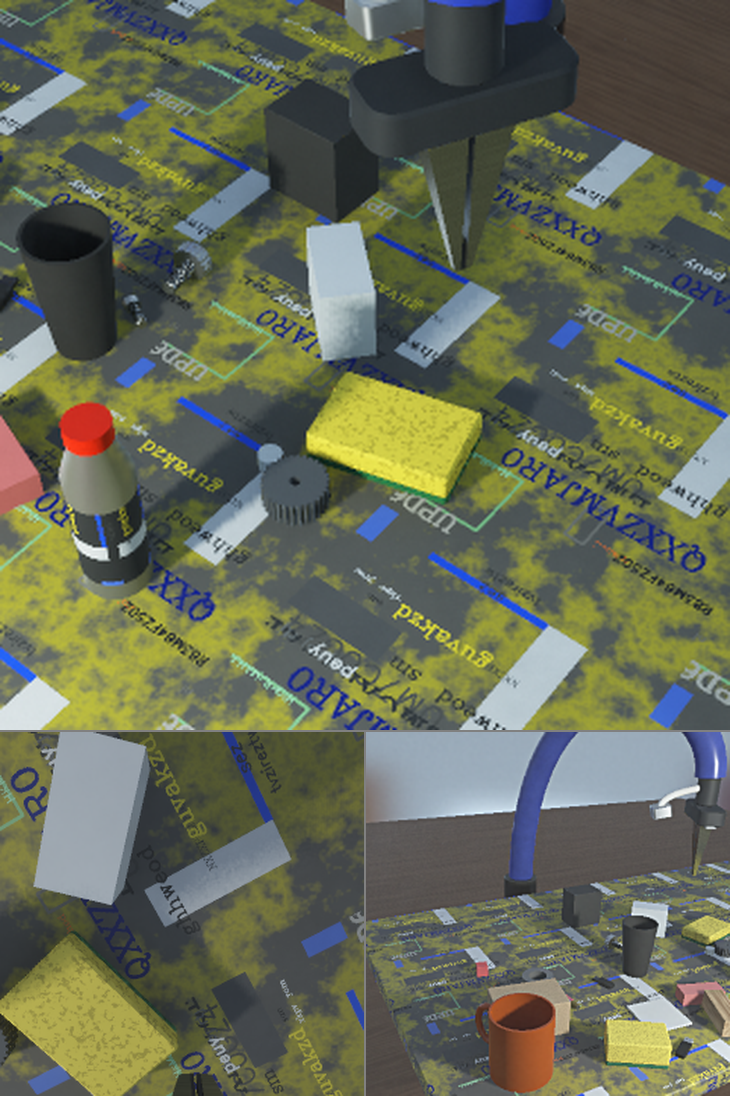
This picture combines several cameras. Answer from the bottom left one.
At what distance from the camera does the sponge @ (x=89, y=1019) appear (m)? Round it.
0.24 metres

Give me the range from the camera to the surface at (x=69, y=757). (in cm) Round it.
17 centimetres

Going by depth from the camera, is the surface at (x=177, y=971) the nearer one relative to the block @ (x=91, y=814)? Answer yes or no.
No

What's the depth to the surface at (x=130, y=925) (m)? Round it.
0.25 metres

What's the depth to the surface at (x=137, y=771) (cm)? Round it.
18 centimetres

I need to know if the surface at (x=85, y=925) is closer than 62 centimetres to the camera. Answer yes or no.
Yes

